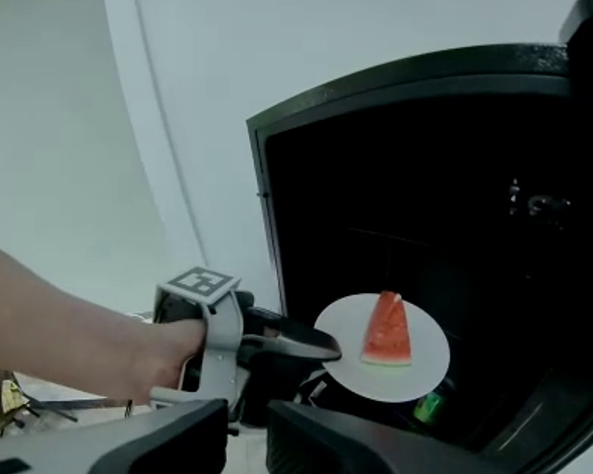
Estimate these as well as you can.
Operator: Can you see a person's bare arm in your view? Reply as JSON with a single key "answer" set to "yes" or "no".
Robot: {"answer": "yes"}
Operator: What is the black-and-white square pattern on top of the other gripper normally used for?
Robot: Visual tracking by a camera.
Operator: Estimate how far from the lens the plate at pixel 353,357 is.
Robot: roughly 21.8 centimeters
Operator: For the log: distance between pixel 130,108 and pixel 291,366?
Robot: roughly 82.6 centimeters
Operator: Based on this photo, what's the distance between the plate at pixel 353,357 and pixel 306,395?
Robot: roughly 38.3 centimeters
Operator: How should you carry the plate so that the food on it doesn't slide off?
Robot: Keep it level and move slowly.
